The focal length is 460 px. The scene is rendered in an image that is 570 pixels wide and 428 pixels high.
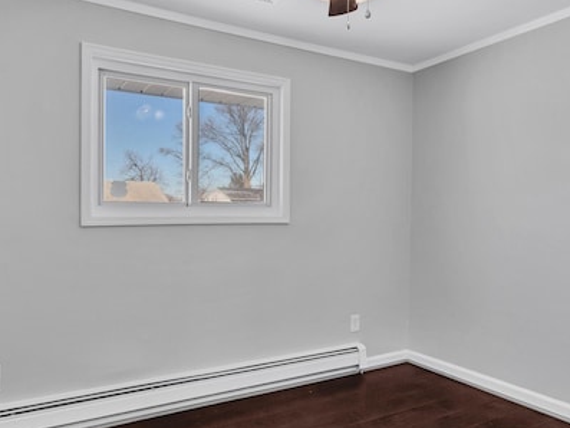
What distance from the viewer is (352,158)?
3.51 meters

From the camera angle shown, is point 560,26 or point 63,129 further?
point 560,26

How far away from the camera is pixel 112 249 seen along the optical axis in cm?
255

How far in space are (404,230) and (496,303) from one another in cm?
90

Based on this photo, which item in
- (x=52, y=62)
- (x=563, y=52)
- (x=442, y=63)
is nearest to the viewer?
(x=52, y=62)

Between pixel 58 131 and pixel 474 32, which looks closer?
pixel 58 131

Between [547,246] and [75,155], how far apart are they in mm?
2828

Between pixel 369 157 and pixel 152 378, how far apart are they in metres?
2.23

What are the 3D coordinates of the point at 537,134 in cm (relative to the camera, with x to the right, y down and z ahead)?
(156, -49, 300)

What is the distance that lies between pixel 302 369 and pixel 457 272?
135cm

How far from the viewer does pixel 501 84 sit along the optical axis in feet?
10.5

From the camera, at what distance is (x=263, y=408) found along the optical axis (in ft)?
9.15

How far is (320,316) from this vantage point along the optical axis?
11.0 feet

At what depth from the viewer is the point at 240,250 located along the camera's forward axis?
302cm

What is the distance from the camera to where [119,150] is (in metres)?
2.69

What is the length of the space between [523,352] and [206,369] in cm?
203

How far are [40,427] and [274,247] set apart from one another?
1.72m

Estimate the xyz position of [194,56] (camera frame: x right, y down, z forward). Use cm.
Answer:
(-57, -97, 283)

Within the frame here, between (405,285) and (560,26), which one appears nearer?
(560,26)

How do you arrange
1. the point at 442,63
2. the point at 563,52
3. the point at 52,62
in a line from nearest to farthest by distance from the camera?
1. the point at 52,62
2. the point at 563,52
3. the point at 442,63

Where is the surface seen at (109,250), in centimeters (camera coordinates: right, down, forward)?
(-100, 21, 254)

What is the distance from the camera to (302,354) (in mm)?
3235

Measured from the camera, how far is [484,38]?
10.7 feet
